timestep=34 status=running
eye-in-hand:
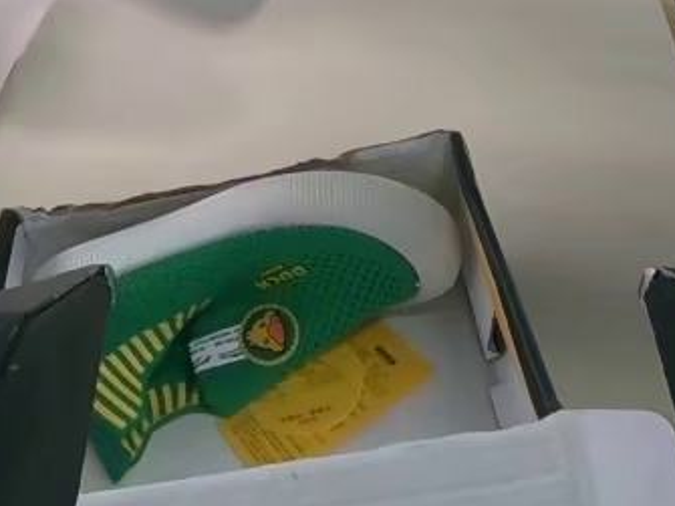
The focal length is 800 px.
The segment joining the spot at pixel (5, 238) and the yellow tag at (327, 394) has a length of 13.9 cm.
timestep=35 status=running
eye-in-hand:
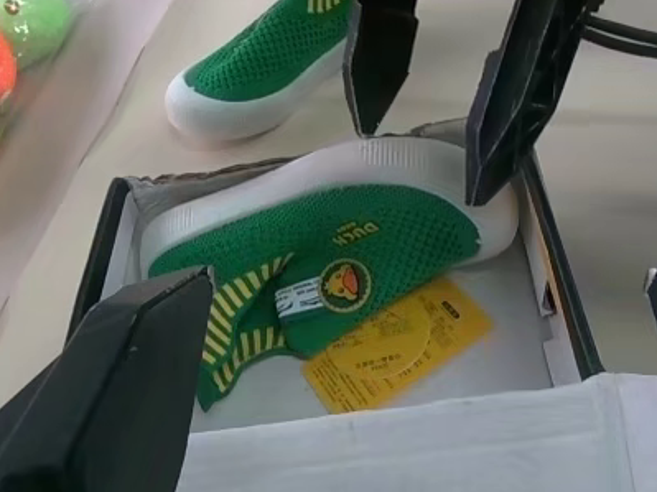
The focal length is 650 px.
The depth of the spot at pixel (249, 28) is 37.8 cm.
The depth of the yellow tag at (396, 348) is 26.4 cm.
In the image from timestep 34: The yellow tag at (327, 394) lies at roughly 29.0 cm from the camera.
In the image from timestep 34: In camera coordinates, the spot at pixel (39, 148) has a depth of 40.4 cm.
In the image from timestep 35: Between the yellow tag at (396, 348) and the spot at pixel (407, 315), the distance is 1.6 cm.
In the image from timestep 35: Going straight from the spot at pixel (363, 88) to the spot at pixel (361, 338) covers 10.2 cm.
